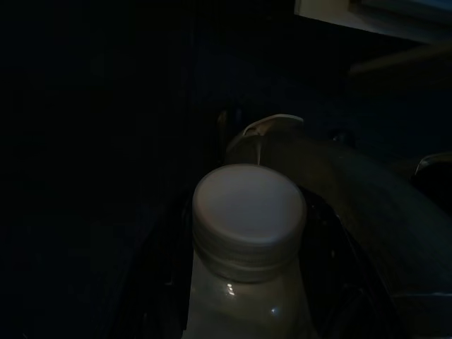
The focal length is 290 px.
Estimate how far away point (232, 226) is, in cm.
8.2
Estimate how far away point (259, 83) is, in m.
0.55
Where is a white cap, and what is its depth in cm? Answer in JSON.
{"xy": [248, 212], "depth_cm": 8.4}
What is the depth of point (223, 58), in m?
0.54
